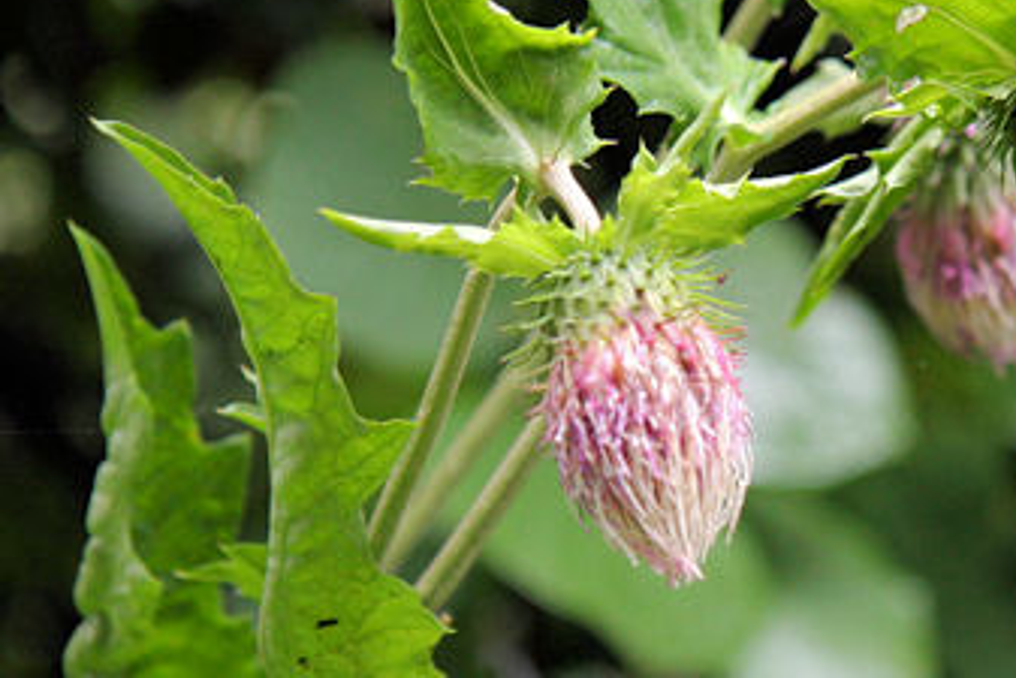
I need the width of the purple florets located at 652,435.
=> 1.5 cm
Need the purple florets located at 652,435's length.
=> 2.2 cm
